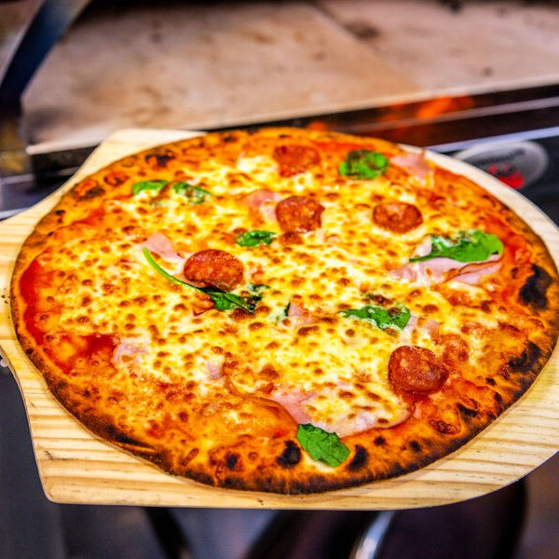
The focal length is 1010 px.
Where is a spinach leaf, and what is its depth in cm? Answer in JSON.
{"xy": [209, 291], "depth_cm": 59.1}
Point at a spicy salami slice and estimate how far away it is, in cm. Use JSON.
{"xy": [214, 269], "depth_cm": 59.6}
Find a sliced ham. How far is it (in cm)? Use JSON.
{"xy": [335, 422], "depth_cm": 53.0}
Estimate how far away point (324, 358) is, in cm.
55.7
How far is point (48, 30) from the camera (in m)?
0.718
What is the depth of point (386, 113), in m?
0.889
